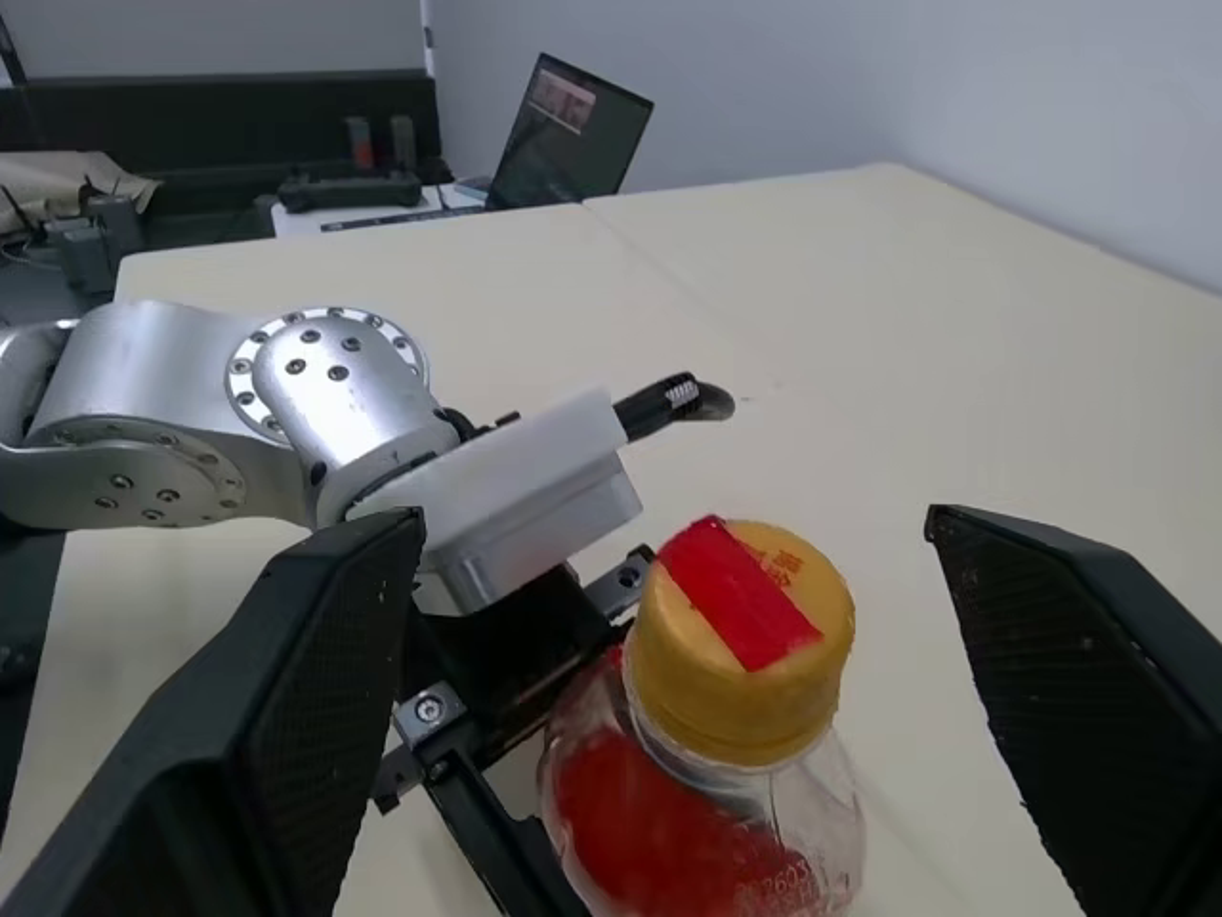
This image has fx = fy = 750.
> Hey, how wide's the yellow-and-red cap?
3 cm
